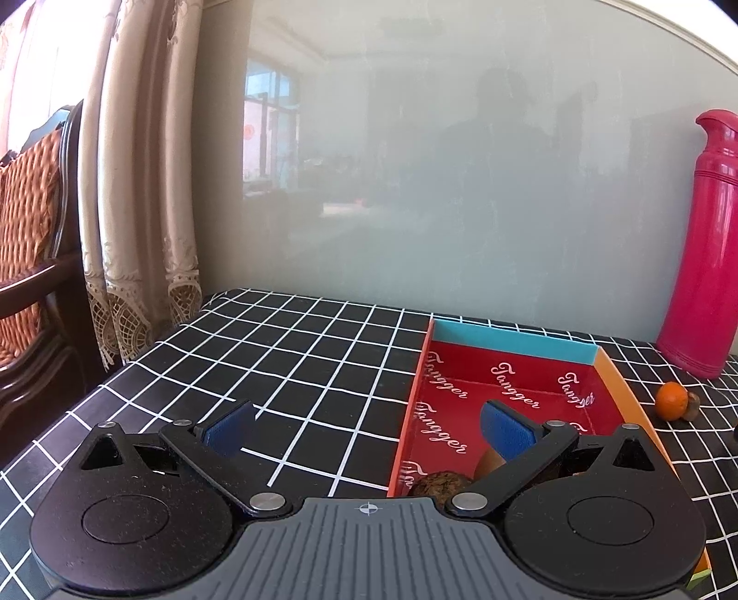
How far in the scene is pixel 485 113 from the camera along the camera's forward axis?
389 mm

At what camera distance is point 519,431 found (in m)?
0.102

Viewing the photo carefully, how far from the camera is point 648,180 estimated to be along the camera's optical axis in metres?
0.353

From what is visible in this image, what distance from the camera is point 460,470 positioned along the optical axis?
0.214 m

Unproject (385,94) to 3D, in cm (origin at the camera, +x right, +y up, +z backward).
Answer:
(2.3, 31.3, -40.9)

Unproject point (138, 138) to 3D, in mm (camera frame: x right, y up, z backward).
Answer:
(-362, 282, -393)

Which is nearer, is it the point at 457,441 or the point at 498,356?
the point at 457,441

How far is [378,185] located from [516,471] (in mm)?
452

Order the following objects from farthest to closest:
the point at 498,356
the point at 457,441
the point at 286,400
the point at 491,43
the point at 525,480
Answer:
the point at 491,43 → the point at 498,356 → the point at 286,400 → the point at 457,441 → the point at 525,480

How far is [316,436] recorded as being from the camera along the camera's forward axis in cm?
24.0

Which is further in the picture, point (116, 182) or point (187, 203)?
point (187, 203)

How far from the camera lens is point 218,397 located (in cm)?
27.0

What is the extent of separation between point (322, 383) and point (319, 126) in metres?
0.369

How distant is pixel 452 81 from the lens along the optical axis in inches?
15.02

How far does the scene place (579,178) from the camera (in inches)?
15.27

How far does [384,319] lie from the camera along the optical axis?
439 millimetres

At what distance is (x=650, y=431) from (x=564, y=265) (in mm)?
330

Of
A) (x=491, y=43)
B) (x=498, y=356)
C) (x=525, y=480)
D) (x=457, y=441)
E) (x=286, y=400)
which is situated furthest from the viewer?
(x=491, y=43)

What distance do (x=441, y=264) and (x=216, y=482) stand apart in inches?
17.93

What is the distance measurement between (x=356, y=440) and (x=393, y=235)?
32.4 centimetres

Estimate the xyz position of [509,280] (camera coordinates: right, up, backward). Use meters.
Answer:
(0.203, 0.055, -0.467)

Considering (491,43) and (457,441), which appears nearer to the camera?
(457,441)

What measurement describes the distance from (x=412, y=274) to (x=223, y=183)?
346mm
